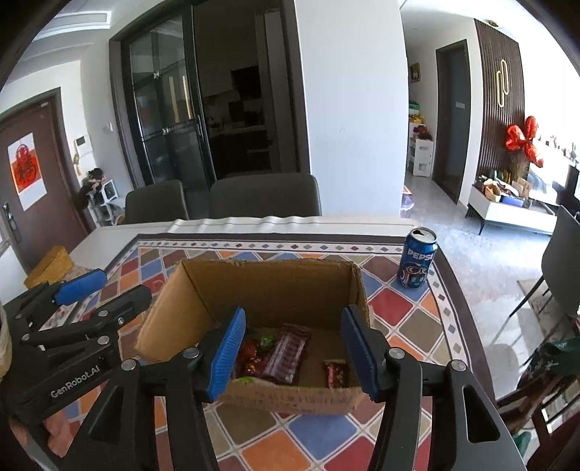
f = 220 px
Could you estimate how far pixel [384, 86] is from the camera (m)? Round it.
About 0.92 m
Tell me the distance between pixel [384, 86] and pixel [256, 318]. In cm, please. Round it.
About 129 cm
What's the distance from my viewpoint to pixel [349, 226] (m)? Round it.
About 0.59 m
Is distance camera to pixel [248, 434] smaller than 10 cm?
No
